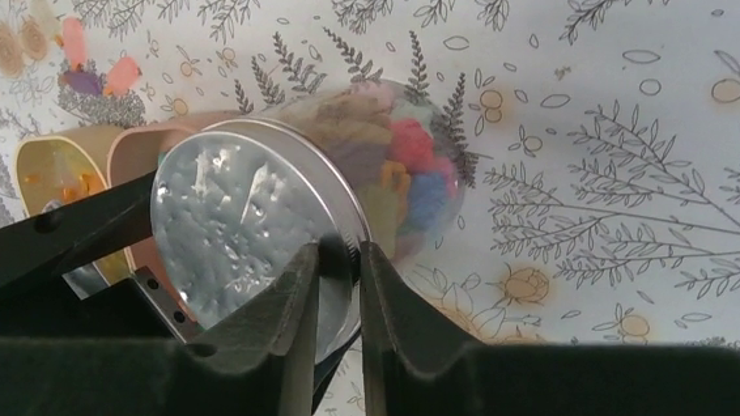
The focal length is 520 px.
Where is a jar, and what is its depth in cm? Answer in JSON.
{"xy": [341, 169], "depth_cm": 15.2}
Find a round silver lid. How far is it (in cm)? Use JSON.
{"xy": [246, 192], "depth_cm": 15.8}
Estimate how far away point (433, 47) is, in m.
0.214
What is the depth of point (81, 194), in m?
0.348
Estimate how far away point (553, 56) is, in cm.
19.1
